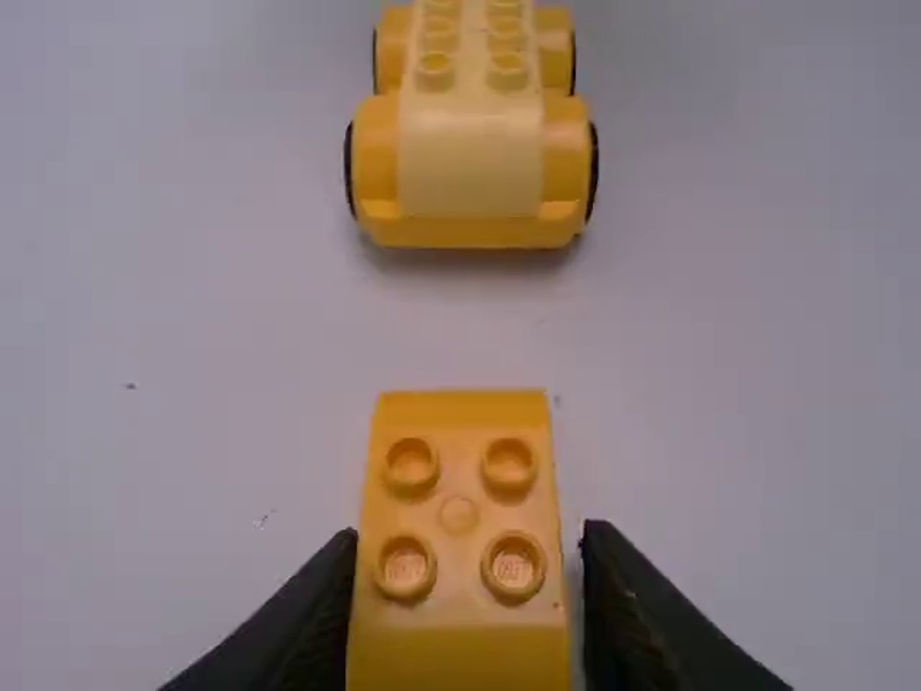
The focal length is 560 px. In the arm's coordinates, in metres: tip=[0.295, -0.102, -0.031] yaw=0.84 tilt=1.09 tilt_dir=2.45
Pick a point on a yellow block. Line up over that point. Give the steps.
Yellow block: at (458, 605)
Where the gripper would land: (475, 554)
Offset right in the image ≈ -0.002 m
Offset up in the image ≈ -0.010 m
Image right, in the arm's axes = (cos(yaw), sin(yaw)) = (cos(0.84), sin(0.84)) = (0.667, 0.745)
Image up, in the arm's axes = (-sin(yaw), cos(yaw)) = (-0.745, 0.667)
Move = offset right * image right + offset up * image up = -0.002 * (0.667, 0.745) + (-0.010) * (-0.745, 0.667) = (0.006, -0.008) m
Goal = tip + move = (0.295, -0.102) + (0.006, -0.008) = (0.301, -0.110) m
Distance to move = sqrt(0.006^2 + (-0.008)^2) = 0.010 m
Lined up to begin with (within 0.02 m)? 0.010 < 0.02, so yes
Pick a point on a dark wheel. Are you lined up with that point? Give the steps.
Dark wheel: at (347, 144)
Where the gripper would land: (475, 554)
Offset right in the image ≈ -0.030 m
Offset up in the image ≈ 0.093 m
Image right, in the arm's axes = (cos(yaw), sin(yaw)) = (cos(0.84), sin(0.84)) = (0.667, 0.745)
Image up, in the arm's axes = (-sin(yaw), cos(yaw)) = (-0.745, 0.667)
Move = offset right * image right + offset up * image up = -0.030 * (0.667, 0.745) + 0.093 * (-0.745, 0.667) = (-0.089, 0.040) m
Goal = tip + move = (0.295, -0.102) + (-0.089, 0.040) = (0.206, -0.062) m
Distance to move = sqrt((-0.089)^2 + 0.040^2) = 0.098 m
Lined up (within 0.02 m)? 0.098 >= 0.02, so no
